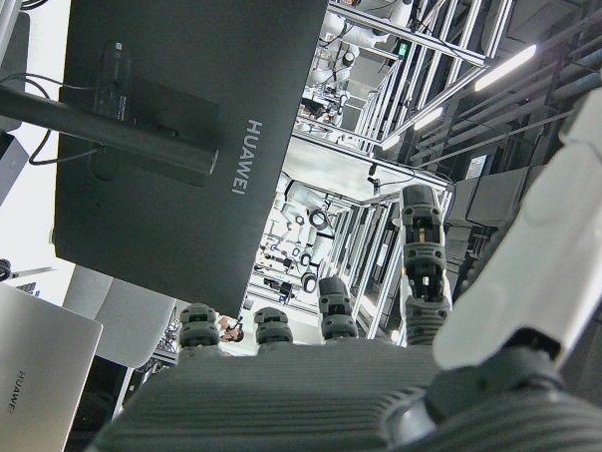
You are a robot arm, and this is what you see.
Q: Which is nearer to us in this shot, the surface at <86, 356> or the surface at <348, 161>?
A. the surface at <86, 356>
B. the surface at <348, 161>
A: A.
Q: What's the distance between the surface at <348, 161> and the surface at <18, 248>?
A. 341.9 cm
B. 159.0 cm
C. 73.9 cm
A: B.
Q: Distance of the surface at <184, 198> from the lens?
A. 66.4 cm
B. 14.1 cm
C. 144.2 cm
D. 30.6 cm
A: A.
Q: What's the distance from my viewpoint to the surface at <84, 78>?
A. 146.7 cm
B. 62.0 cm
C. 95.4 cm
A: B.
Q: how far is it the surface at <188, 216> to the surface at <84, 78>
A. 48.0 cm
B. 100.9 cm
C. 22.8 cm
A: C.
